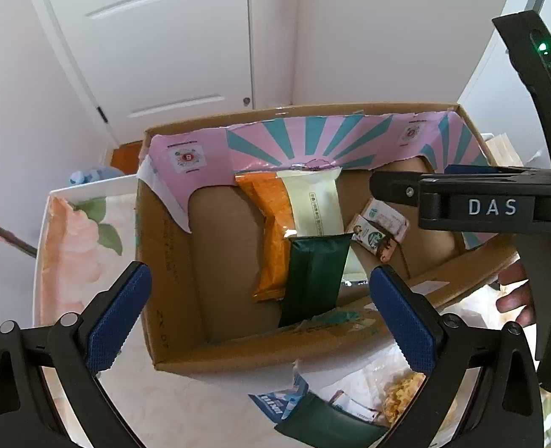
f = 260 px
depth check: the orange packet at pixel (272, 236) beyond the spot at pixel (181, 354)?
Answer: yep
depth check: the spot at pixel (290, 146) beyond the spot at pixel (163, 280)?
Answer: yep
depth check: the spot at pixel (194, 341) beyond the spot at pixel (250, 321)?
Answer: nope
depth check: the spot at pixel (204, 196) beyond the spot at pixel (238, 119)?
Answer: yep
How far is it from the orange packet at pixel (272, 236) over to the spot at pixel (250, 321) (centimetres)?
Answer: 8.0 centimeters
